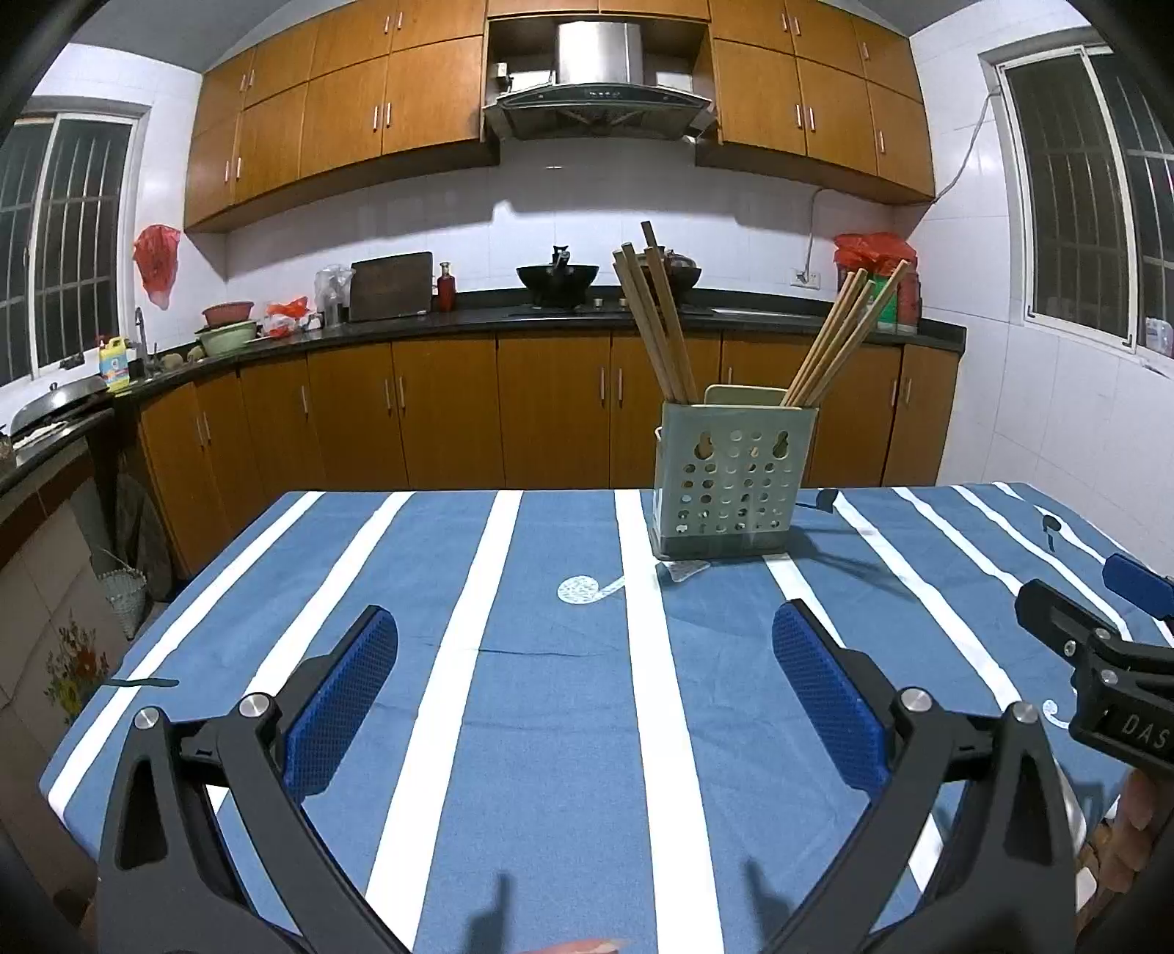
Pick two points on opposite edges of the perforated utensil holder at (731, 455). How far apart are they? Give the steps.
Physical span ≈ 15.7 cm
Opposite edges: (726, 556), (739, 386)
Span in the image = sqrt((739 - 726)^2 + (556 - 386)^2) = 170 px
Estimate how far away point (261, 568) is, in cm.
35.8
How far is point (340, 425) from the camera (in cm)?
155.3
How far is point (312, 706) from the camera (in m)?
0.069
